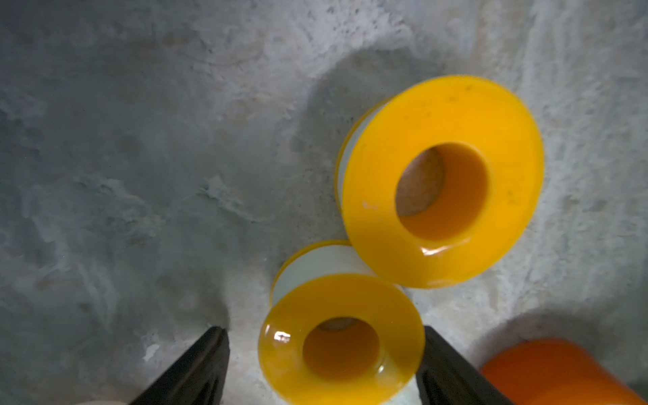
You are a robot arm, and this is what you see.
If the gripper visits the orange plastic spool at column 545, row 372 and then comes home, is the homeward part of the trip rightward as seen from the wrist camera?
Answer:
no
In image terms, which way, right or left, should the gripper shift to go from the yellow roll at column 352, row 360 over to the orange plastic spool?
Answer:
right
